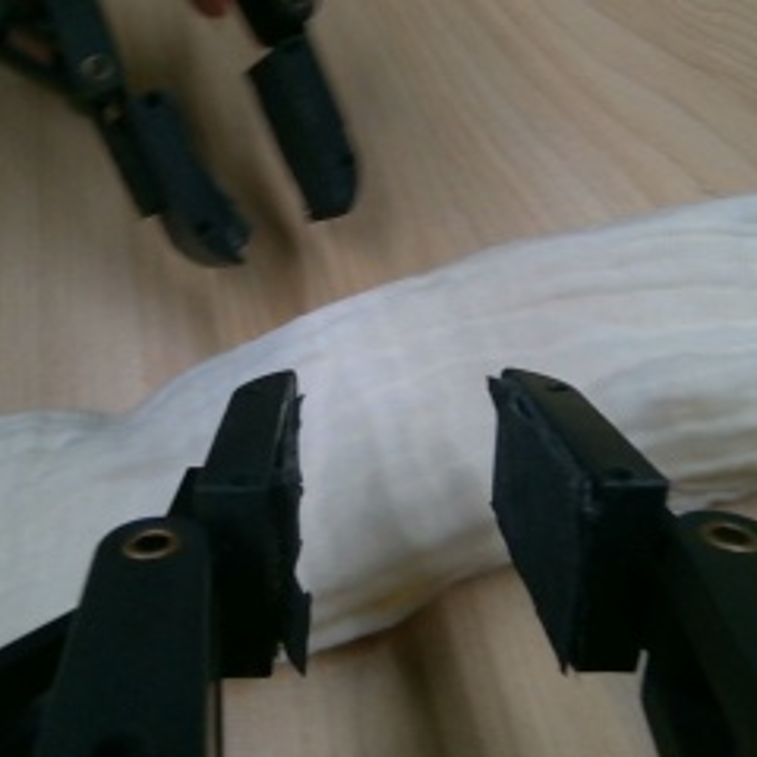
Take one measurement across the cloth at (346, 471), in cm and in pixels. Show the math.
True size ≈ 6.7 cm
Edge pixels: (307, 316), (385, 622)
Apparent size = √((385 − 307)² + (622 − 316)²) = 316 px
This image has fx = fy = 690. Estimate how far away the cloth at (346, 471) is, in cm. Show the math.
Distance from the camera = focal length × true size / apparent size = 690 × 6.7 / 316 = 14.6 cm
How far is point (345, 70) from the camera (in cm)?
22.1
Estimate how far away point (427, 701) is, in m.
0.12
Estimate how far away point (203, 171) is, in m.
0.15
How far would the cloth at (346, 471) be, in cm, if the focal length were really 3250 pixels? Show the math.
Distance from the camera = focal length × true size / apparent size = 3250 × 6.7 / 316 = 68.9 cm
